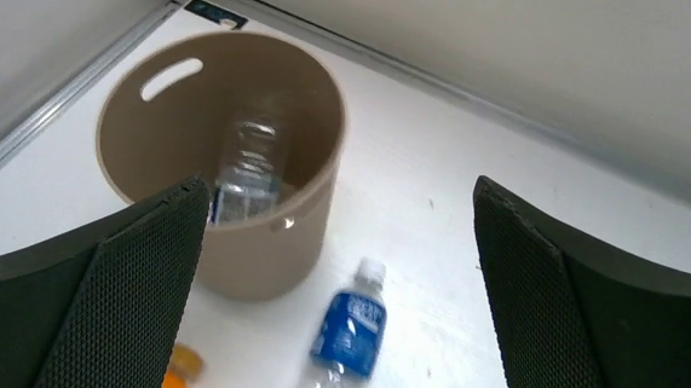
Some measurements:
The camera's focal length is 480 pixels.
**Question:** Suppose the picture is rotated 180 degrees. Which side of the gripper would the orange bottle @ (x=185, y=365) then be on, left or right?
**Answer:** Right.

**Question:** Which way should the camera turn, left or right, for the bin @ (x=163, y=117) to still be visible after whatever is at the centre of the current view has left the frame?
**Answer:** Left.

